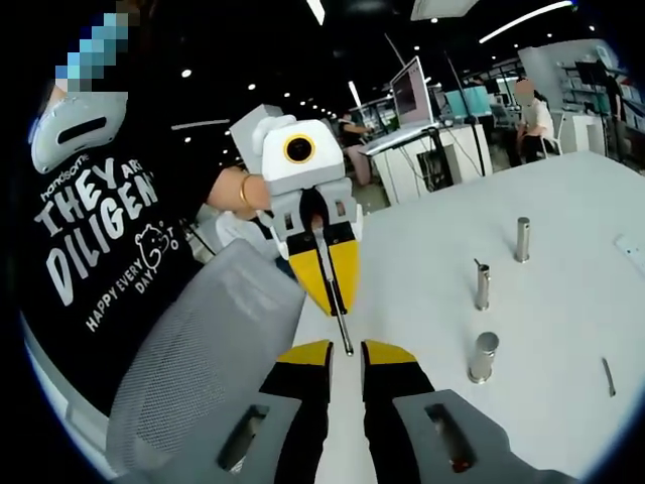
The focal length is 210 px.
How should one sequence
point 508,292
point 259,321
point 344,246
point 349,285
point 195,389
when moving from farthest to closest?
point 259,321, point 508,292, point 195,389, point 344,246, point 349,285

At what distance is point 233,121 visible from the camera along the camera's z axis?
385.7 cm

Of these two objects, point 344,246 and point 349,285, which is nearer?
point 349,285

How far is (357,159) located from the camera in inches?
137.80

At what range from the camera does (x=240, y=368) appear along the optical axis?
0.241 metres

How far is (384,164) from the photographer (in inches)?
72.78

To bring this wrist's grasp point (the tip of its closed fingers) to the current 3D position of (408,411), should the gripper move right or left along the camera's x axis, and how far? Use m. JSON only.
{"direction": "right", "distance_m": 0.019}

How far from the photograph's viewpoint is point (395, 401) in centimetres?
5.6

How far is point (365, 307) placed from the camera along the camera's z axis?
305 mm

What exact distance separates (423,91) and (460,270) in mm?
579

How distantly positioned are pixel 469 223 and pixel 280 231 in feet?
1.194

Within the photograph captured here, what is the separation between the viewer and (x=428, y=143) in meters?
1.675

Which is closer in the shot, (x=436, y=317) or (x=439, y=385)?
(x=439, y=385)

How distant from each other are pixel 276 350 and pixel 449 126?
98.13 inches

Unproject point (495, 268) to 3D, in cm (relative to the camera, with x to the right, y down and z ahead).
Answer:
(22.9, 3.2, 24.3)

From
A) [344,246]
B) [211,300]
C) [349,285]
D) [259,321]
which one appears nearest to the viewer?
[349,285]

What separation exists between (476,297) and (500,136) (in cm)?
415.8

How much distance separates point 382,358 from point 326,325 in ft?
0.751

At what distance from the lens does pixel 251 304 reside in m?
0.316

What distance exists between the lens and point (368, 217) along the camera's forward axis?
0.588 metres

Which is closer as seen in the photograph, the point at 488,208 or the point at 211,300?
the point at 211,300

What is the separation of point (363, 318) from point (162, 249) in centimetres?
30.3

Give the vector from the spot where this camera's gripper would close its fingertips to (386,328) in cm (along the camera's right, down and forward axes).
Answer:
(6.1, 4.4, 13.0)

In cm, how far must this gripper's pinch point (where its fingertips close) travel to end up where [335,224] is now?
9.1

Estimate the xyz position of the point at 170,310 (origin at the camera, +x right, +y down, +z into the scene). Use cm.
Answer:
(-22.5, 8.7, 21.6)

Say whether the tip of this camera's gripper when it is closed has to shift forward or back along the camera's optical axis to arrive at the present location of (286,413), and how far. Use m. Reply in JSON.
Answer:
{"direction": "back", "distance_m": 0.077}

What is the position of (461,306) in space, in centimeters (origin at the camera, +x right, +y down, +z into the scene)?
(15.7, 7.5, 22.8)
